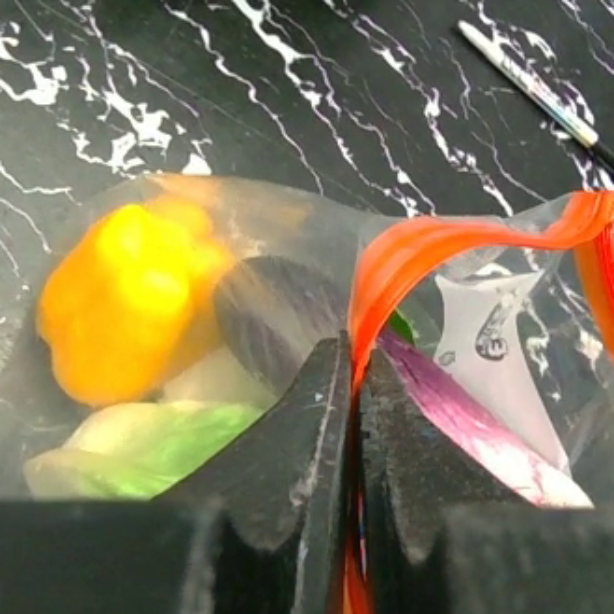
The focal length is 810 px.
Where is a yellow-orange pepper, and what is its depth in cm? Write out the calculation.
Location: (129, 297)
Edge pixels: (87, 232), (180, 367)
Size in pixels = √((180 - 87)² + (367 - 232)²) = 164 px
True size ≈ 6.5 cm
Depth = focal length · true size / size in pixels = 810 · 6.5 / 164 = 32.1 cm
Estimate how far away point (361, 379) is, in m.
0.124
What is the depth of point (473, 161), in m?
0.500
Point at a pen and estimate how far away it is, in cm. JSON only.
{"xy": [530, 88], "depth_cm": 53.8}
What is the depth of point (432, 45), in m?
0.516
